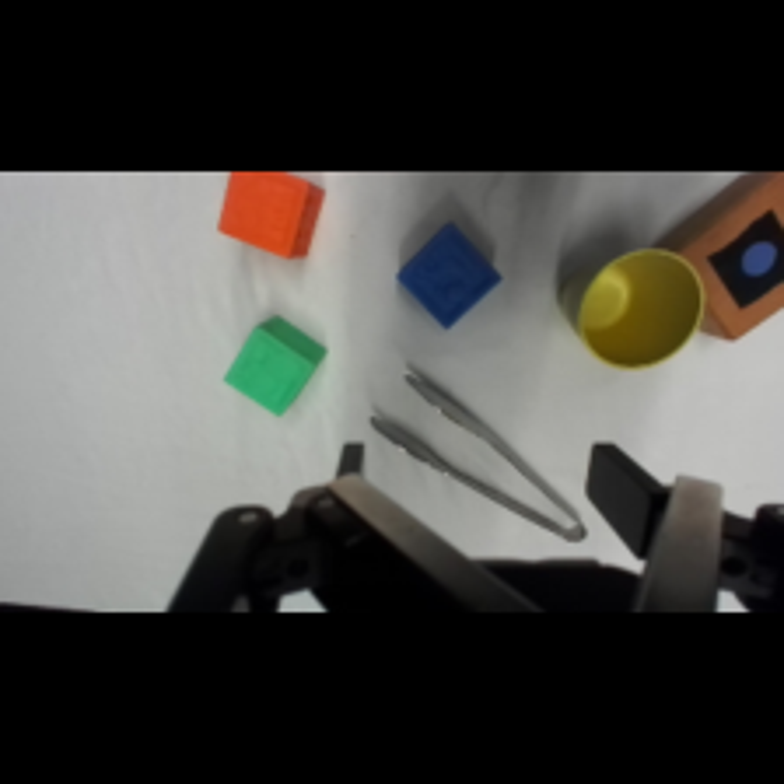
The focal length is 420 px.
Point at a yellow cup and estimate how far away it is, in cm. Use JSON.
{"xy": [642, 309], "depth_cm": 33.1}
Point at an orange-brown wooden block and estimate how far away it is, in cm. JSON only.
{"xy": [736, 239], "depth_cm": 29.8}
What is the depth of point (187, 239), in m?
0.36
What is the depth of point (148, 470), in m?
0.44
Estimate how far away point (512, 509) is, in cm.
40.4
